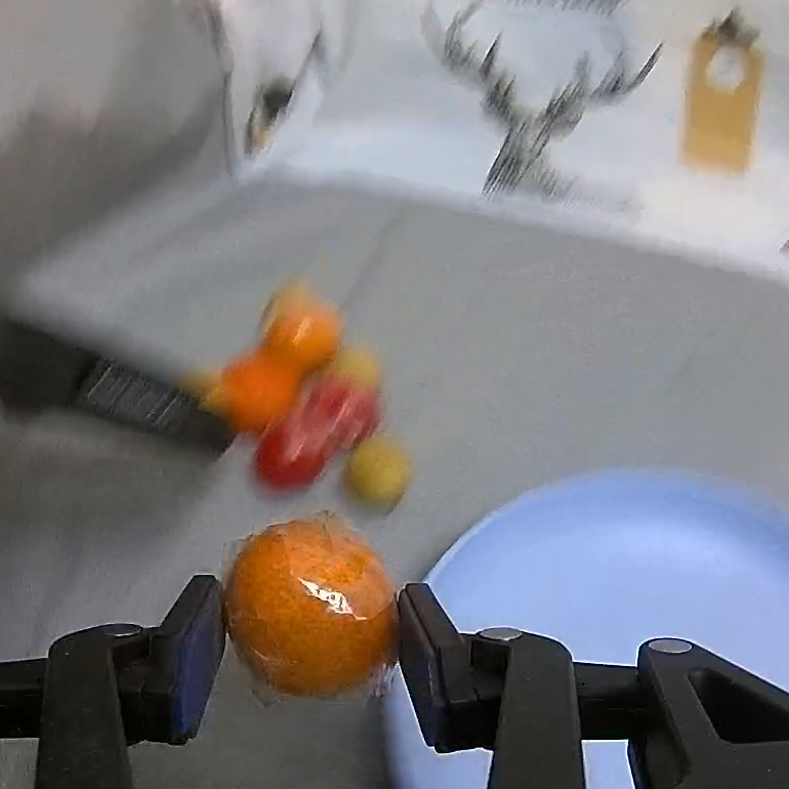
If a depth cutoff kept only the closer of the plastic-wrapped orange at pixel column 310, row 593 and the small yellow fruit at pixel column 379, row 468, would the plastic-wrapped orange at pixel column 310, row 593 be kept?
yes
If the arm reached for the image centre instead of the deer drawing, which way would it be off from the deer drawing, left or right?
left
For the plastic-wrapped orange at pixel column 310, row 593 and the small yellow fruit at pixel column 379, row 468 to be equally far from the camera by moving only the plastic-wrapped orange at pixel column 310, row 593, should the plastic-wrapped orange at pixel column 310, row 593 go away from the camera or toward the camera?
away from the camera
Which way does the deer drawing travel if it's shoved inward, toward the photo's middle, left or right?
left
